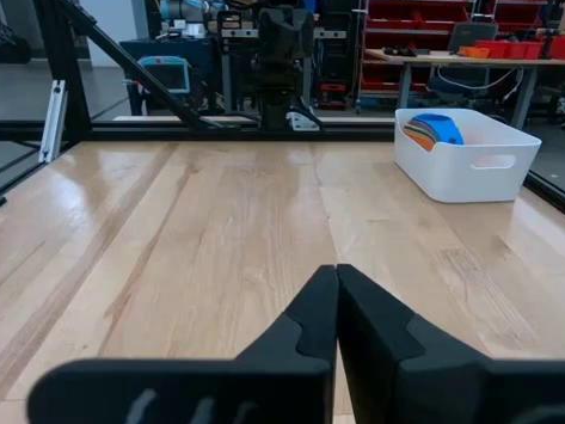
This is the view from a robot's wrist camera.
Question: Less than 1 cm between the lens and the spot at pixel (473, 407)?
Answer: no

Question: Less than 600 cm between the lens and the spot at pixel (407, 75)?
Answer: yes

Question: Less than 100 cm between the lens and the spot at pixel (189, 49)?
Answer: no

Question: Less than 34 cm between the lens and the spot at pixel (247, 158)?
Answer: no

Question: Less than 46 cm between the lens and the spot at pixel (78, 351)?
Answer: yes

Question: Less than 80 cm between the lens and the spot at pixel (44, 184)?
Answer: yes

